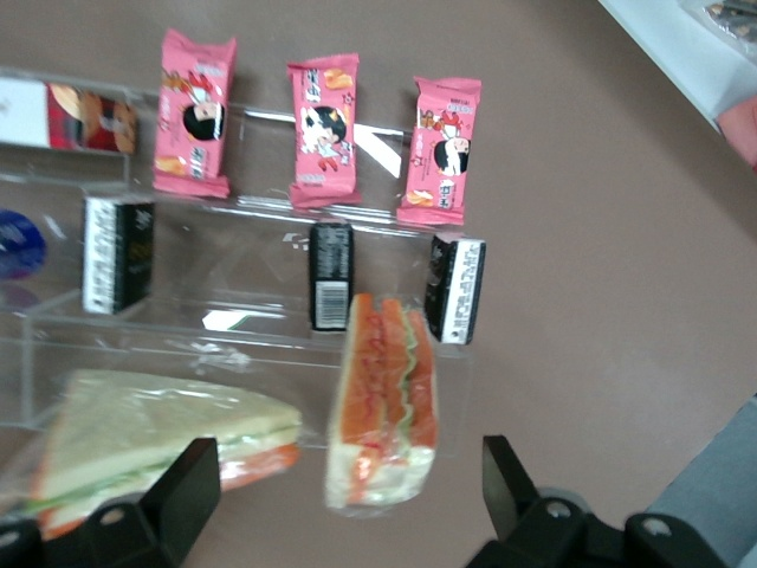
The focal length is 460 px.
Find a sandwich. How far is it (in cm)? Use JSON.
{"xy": [122, 426], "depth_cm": 23.4}
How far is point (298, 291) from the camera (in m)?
0.445
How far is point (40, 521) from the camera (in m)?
0.191
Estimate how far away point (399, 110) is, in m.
0.427
